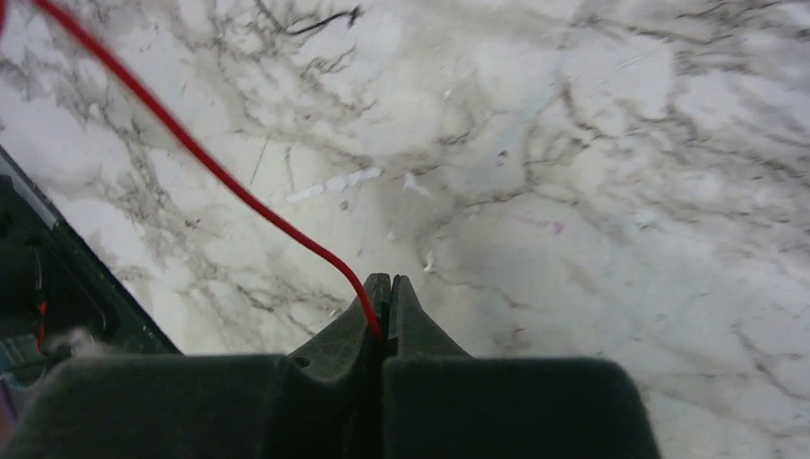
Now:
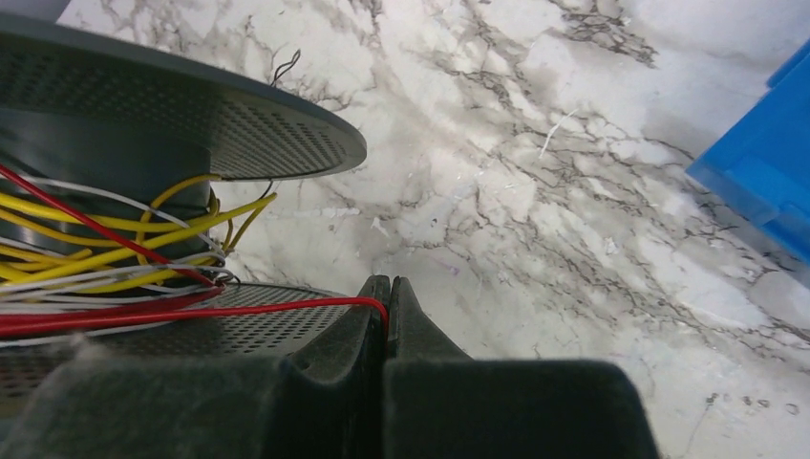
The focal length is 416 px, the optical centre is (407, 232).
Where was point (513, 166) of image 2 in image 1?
[622, 30]
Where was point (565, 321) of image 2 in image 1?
[790, 273]
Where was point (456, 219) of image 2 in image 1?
[539, 143]
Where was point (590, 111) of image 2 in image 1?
out of view
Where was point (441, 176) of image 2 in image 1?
[498, 82]
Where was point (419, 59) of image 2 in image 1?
out of view
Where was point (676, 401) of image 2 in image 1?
out of view
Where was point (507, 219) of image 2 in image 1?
[631, 121]
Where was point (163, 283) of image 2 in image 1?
moved
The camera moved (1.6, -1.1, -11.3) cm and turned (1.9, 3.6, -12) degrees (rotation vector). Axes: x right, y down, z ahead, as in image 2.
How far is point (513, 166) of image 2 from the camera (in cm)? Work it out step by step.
In image 1: (622, 30)
Lens distortion: small
With the camera's turn undone = (622, 30) rotated by (-1.9, -3.6, 12) degrees = (621, 97)
Shift in x = 621 - 513 = 108 px
Pixels from centre = 621 - 407 = 214 px
Depth = (focal length * move right - pixels from centre * move ahead) / shift = (416 * 1.6 - 214 * (-11.3)) / 108 = (665.6 - (-2418.2)) / 108 = 3083.8 / 108 = 28.6 cm
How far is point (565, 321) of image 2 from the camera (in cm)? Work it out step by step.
In image 1: (790, 273)
Lens distortion: small
With the camera's turn undone = (790, 273) rotated by (-1.9, -3.6, 12) degrees = (730, 357)
Shift in x = 730 - 565 = 165 px
Pixels from centre = 730 - 407 = 323 px
Depth = (focal length * move right - pixels from centre * move ahead) / shift = (416 * 1.6 - 323 * (-11.3)) / 165 = (665.6 - (-3649.9)) / 165 = 4315.5 / 165 = 26.2 cm
